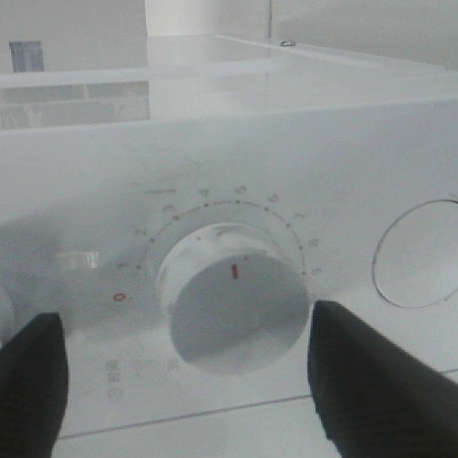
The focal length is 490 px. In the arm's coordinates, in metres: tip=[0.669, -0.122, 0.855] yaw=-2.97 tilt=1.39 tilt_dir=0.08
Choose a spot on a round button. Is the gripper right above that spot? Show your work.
Round button: at (428, 253)
Spot straight below the gripper: (176, 342)
Offset right in the image ~ -0.013 m (measured in the arm's xy plane; from this camera angle, the point appears right of the landing spot)
Offset up in the image ~ 0.013 m
Image right, in the arm's axes = (cos(yaw), sin(yaw)) = (cos(-2.97), sin(-2.97)) = (-0.985, -0.171)
Image up, in the arm's axes = (-sin(yaw), cos(yaw)) = (0.171, -0.985)
Move = offset right * image right + offset up * image up = -0.013 * (-0.985, -0.171) + 0.013 * (0.171, -0.985) = (0.015, -0.011) m
Goal = tip + move = (0.669, -0.122) + (0.015, -0.011) = (0.684, -0.133) m
Length of the move = sqrt(0.015**2 + (-0.011)**2) = 0.019 m
Lined up (within 0.02 m)? 0.019 < 0.02, so yes
